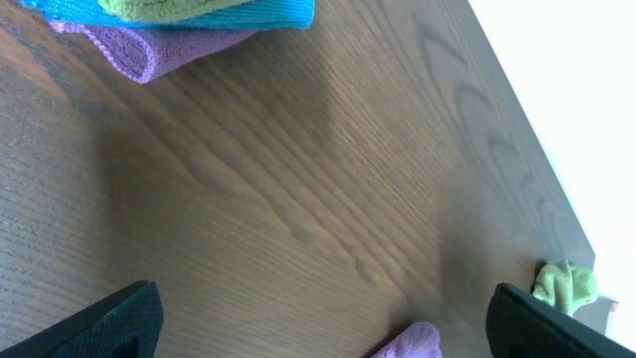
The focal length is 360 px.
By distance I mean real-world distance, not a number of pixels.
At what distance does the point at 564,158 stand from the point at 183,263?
670mm

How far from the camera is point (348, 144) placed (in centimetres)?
30.6

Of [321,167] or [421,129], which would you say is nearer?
[321,167]

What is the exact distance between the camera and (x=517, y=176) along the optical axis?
54.8 cm

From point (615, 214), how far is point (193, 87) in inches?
33.83

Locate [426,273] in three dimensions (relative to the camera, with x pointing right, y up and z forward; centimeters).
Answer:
(12.1, -10.6, 39.7)

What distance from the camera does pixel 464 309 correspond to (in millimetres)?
459

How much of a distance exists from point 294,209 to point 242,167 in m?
0.055

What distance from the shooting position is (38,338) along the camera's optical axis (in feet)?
0.208

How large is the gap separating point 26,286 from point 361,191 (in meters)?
0.237

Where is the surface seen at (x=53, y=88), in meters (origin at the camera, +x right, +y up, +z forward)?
(-0.129, 0.044, 0.173)

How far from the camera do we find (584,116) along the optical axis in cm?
53.2

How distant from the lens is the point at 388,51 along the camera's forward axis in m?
0.332

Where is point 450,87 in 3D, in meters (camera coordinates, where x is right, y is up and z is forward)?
(0.153, 0.106, 0.407)

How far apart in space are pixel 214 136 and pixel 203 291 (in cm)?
9.9

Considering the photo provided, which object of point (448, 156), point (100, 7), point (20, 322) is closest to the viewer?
point (100, 7)

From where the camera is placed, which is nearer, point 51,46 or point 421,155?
point 51,46

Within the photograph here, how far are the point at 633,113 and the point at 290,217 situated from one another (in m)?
0.533

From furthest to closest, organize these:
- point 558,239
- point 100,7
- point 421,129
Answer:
point 558,239 > point 421,129 > point 100,7

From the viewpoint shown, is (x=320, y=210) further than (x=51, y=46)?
Yes

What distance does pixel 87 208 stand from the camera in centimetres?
18.5

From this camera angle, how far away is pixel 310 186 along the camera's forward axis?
0.281 metres

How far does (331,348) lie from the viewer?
1.008 ft
